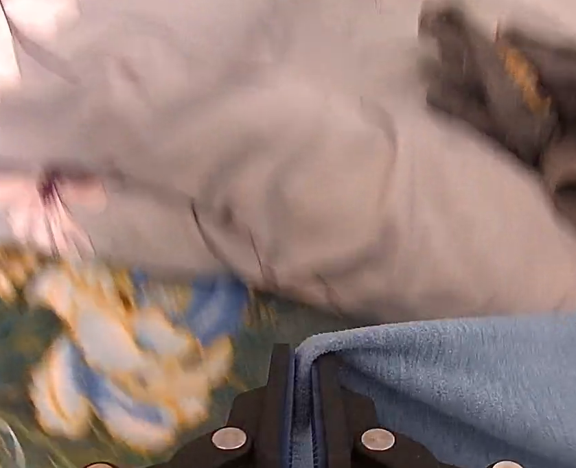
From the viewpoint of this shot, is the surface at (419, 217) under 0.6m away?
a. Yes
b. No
a
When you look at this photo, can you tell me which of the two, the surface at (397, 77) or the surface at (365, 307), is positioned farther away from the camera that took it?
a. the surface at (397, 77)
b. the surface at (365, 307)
a
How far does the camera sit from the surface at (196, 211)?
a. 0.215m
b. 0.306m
b
